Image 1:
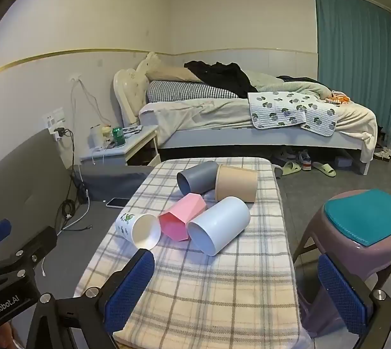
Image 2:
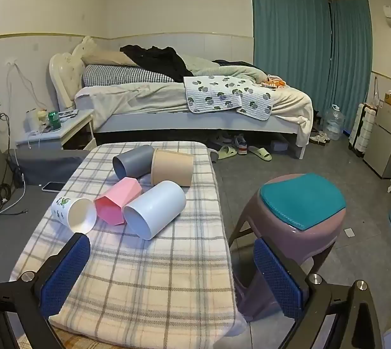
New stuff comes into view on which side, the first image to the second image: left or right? right
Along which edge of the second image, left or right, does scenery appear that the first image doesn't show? right
